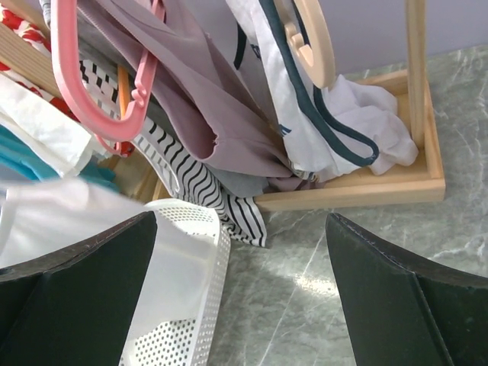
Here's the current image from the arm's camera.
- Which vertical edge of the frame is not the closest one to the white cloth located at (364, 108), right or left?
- left
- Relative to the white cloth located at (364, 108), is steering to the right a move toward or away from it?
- toward
